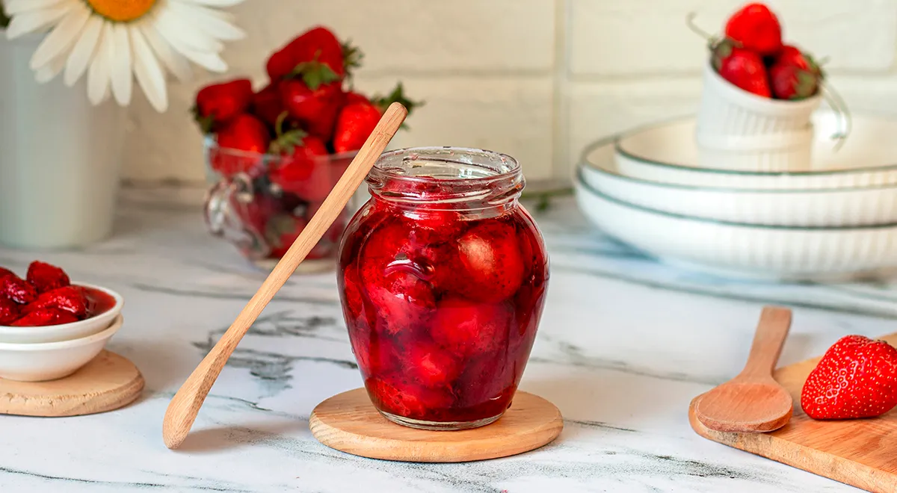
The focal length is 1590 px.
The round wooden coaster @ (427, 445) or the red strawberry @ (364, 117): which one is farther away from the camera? The red strawberry is the more distant one.
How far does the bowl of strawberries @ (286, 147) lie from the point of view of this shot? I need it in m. I'd estimate 0.800 m.
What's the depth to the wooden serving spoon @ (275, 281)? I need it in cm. Estimated at 59.3 cm.
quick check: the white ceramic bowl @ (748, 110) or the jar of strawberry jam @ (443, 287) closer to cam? The nearer one is the jar of strawberry jam.
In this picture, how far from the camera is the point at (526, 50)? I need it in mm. Approximately 985 mm.
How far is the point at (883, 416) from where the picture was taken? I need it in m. I'd estimate 0.620 m.
